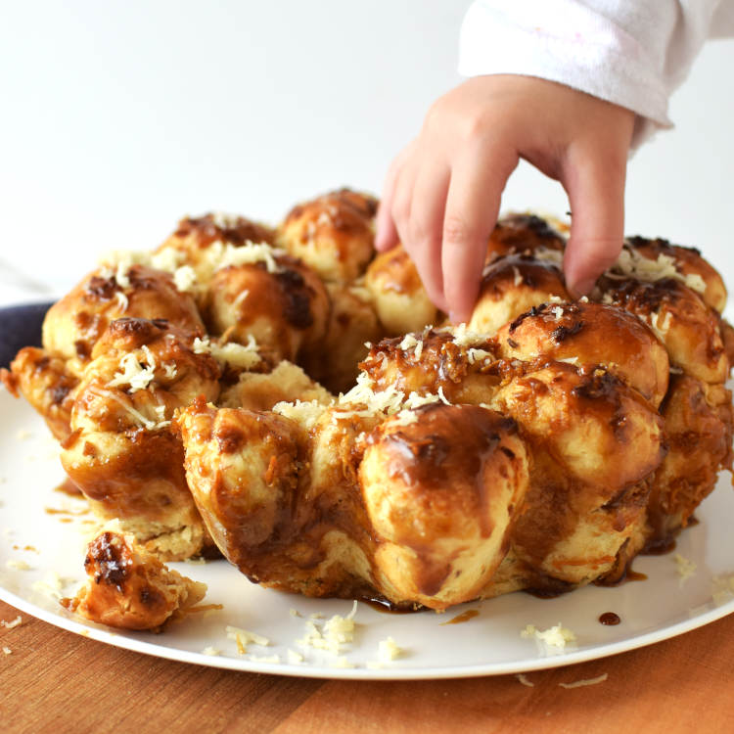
Prompt: camera to the pulled apart bread piece distance pls
Measure in cm.
Response: 42.7

Prompt: Work out how far the spot at (x=435, y=379) is from the camera's viewpoint. Measure in cm.
Response: 44.4

Prompt: Find the real distance, not the image one, between the pulled apart bread piece located at (x=131, y=586) and the spot at (x=110, y=538). Measure in cm.
Response: 1.9

Prompt: From this vantage point, how far off is the spot at (x=541, y=397), in cm?
Response: 42.9

Prompt: I'd like the distance from the camera to the spot at (x=110, y=538). Measure in cm.
Response: 43.9

Prompt: From the viewpoint of this shot, is the spot at (x=364, y=594) under 90 cm away? (Y/N)
Response: Y

